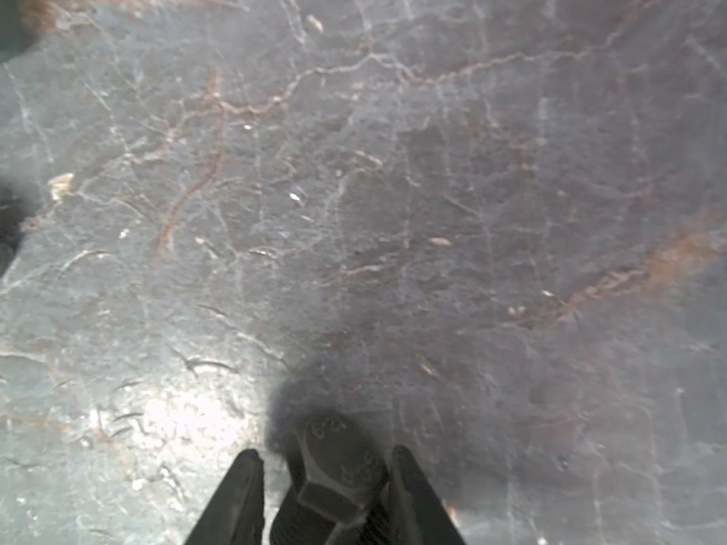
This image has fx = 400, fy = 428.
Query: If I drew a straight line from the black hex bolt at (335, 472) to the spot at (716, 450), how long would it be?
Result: roughly 9.4 centimeters
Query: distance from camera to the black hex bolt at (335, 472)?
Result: roughly 9.2 centimeters
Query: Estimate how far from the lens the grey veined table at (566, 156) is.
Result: roughly 9.5 centimeters
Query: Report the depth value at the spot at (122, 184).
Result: roughly 9.4 centimeters
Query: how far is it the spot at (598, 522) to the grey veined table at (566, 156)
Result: roughly 8.7 centimeters
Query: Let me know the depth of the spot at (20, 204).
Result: roughly 9.5 centimeters
